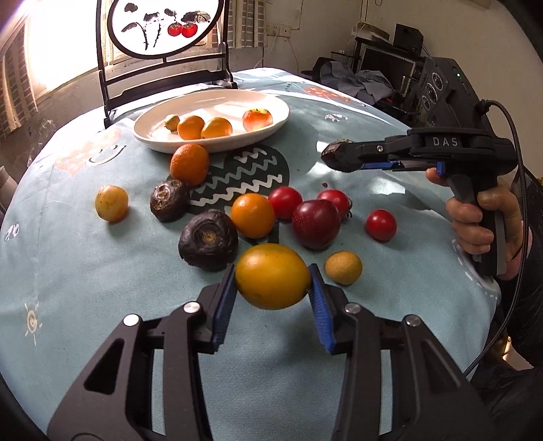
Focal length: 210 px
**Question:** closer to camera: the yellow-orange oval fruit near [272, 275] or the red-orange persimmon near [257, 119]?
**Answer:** Should be the yellow-orange oval fruit.

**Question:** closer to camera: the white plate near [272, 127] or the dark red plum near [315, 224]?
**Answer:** Should be the dark red plum.

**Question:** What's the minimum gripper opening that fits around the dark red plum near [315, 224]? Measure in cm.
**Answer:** That'd be about 3.8 cm.

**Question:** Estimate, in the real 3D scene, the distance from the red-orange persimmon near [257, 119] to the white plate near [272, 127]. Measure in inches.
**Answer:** The distance is about 1.3 in.

